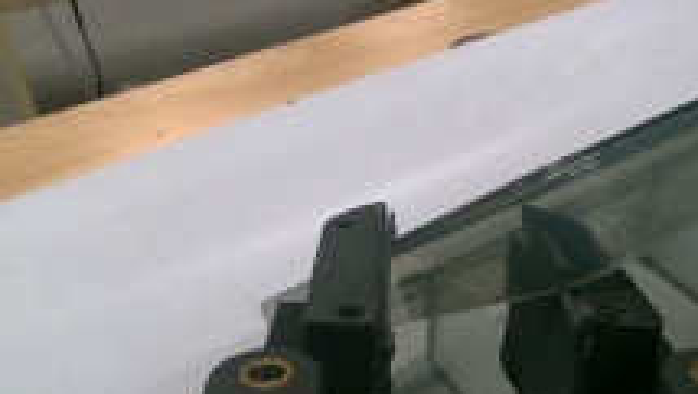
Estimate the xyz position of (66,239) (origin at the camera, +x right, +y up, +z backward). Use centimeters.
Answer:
(-11.2, -1.7, -28.7)

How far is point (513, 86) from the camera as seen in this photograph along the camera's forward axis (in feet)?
1.225

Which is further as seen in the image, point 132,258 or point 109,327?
point 132,258

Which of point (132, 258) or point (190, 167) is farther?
point (190, 167)

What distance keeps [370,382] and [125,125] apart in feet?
1.151

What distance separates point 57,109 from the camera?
1.693 m

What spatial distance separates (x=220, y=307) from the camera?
0.826 feet

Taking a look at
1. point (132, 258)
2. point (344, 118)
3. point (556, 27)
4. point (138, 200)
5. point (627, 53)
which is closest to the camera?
point (132, 258)

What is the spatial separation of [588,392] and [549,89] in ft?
1.039

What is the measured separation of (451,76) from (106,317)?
22.2cm

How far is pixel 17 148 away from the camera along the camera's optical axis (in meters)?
0.382

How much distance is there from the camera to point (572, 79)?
37.5 cm

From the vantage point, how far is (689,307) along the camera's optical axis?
0.187 meters

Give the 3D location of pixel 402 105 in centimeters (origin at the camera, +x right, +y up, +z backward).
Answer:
(2.7, 4.5, -36.1)

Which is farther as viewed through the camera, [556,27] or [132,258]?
[556,27]

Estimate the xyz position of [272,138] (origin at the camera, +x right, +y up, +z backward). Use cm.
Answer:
(-3.6, 2.7, -34.1)

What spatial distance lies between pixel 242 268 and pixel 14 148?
185 mm

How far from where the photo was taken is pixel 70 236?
0.945 ft

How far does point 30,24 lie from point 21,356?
6.712 ft

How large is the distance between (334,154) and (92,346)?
13.8 centimetres

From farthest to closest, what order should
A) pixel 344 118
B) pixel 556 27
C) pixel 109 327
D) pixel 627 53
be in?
pixel 556 27
pixel 627 53
pixel 344 118
pixel 109 327

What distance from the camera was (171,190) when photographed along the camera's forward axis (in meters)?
0.311

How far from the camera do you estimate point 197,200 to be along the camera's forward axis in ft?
0.998
